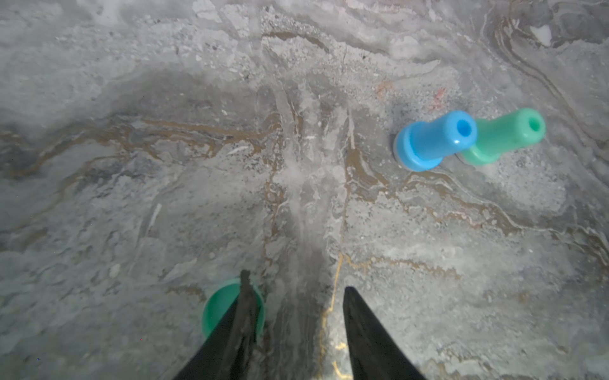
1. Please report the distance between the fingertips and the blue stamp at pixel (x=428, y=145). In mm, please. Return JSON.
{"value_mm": 93}
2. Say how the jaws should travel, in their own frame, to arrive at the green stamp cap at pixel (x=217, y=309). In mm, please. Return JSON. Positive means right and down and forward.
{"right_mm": -36, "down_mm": 1, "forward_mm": -4}
